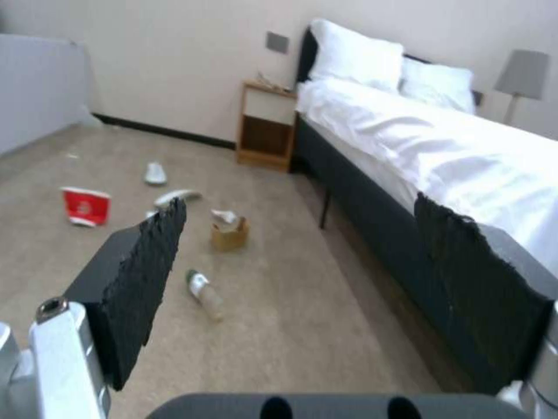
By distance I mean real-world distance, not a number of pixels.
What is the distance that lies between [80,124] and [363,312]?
6.970ft

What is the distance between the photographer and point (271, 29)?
2.20 m

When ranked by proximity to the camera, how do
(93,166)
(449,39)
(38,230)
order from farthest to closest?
(449,39), (93,166), (38,230)

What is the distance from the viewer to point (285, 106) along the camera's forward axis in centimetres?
206.7

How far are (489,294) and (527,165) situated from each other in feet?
1.99

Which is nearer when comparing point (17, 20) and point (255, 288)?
point (255, 288)

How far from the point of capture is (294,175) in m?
2.19

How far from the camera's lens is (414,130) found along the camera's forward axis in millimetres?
870

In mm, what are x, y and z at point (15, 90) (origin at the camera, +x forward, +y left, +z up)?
(1398, 1309, 440)

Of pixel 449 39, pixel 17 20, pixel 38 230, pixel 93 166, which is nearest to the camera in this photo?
pixel 38 230

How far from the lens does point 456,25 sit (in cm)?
241.0

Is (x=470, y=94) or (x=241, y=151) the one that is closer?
(x=241, y=151)

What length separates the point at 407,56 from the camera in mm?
2340

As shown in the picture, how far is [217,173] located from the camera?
1876 millimetres

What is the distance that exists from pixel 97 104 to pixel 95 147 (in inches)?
22.35

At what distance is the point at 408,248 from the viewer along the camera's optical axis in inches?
35.20

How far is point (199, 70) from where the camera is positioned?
2.20 metres

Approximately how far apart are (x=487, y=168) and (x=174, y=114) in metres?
2.15

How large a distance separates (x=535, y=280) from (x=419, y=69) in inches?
103.78

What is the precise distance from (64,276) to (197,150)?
141.4 centimetres

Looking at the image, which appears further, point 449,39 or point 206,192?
point 449,39

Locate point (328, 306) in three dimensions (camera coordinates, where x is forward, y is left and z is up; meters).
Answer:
(1.010, -0.174, -0.261)

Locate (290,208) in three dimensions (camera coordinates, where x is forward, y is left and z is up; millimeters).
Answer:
(1672, -61, 6)
